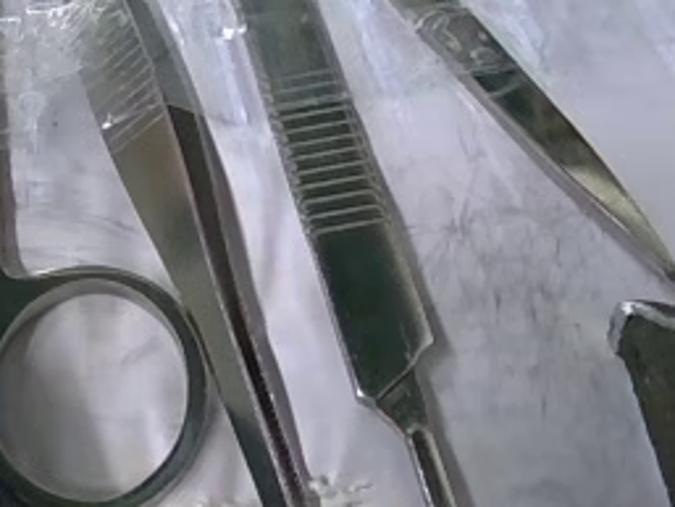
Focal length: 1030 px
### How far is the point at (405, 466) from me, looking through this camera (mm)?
Estimated at 102 mm.

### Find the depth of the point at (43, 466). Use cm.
Estimated at 9.8 cm.

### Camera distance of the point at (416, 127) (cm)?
Depth: 12.6 cm.

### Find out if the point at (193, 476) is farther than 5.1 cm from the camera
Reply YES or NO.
YES.

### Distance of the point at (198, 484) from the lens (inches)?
Somewhere near 3.9 in.

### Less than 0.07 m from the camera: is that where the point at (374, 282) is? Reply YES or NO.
NO.

